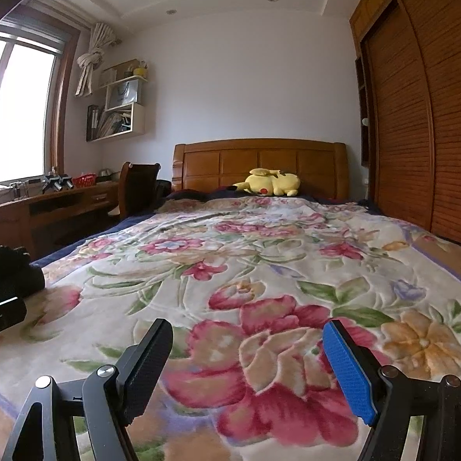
1. What is the direct line distance between the floral bedspread located at (248, 415) and the yellow plush toy located at (263, 181)?
1.59 meters
2. How far does the wooden headboard located at (207, 167) lie from the point of view of this shot?
1.82 meters
3. Whats the length of the yellow plush toy
0.38 meters
4. Let me know the depth of the yellow plush toy.
1.62 meters
5. how far away is the floral bedspread from the camera in this shot
0.19 meters
